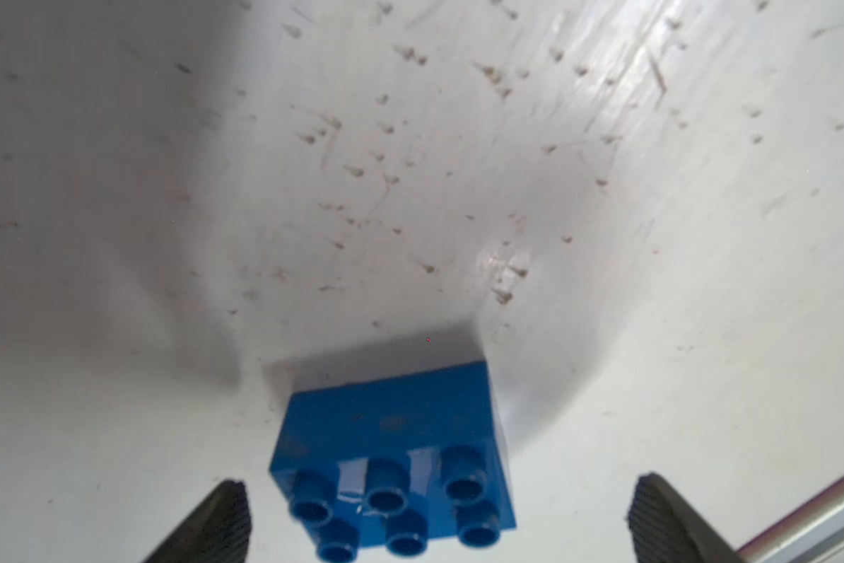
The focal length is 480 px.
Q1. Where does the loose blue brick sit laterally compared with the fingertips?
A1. Taken left-right from the claw, the loose blue brick is located 0.3 inches left.

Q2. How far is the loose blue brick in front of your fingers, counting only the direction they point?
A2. The remaining forward travel before the fingers are even with the loose blue brick is 0.3 inches.

